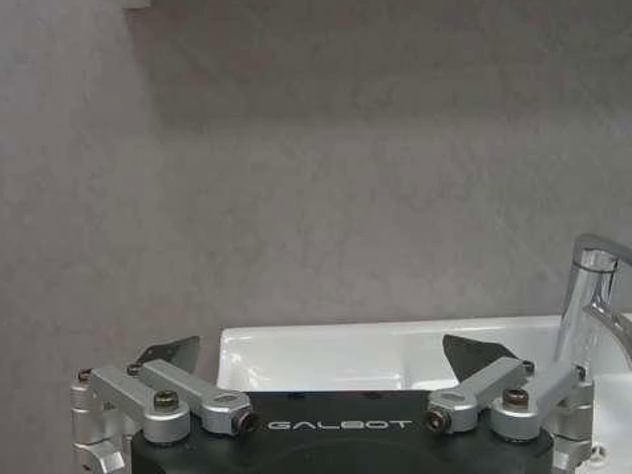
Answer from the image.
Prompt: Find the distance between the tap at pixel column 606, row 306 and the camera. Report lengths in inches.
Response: 21.2 in.

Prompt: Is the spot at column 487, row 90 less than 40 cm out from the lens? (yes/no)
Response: No.

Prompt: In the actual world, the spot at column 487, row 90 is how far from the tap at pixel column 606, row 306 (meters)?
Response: 0.251 m.

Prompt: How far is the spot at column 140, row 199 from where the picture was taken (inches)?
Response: 22.9 in.

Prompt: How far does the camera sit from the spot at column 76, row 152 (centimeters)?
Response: 56.2 cm.

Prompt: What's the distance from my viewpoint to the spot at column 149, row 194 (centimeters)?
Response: 58.1 cm.

